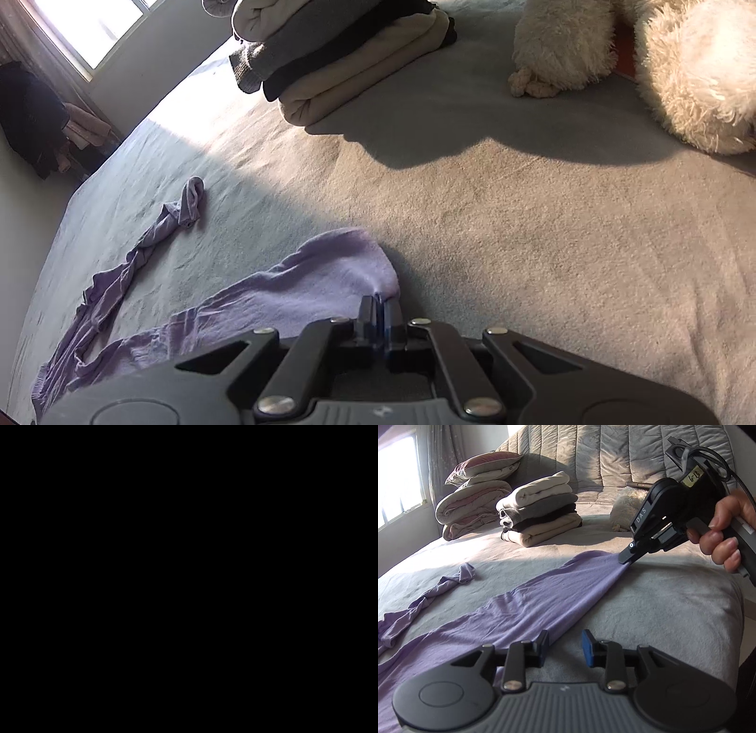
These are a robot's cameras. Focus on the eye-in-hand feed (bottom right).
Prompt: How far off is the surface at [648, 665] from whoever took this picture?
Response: 7.1 cm

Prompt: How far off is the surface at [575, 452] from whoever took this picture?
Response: 63.1 cm

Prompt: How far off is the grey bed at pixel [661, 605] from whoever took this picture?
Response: 17.2 cm

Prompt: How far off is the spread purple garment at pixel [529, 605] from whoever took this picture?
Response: 20.4 cm

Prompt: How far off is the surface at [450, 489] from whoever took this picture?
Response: 166.7 cm

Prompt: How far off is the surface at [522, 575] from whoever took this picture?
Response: 29.4 cm

